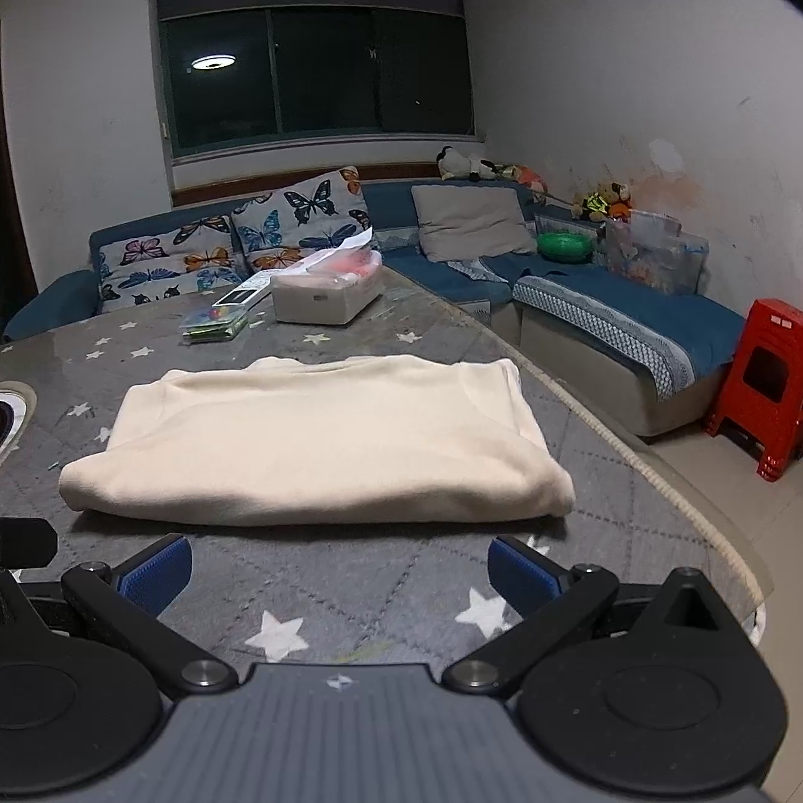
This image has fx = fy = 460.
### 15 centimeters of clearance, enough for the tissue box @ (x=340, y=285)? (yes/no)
yes

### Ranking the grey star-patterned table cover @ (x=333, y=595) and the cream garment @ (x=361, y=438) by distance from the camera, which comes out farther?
cream garment

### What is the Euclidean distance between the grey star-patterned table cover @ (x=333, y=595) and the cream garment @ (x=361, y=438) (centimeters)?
9.3

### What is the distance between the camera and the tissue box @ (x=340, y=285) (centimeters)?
44.7

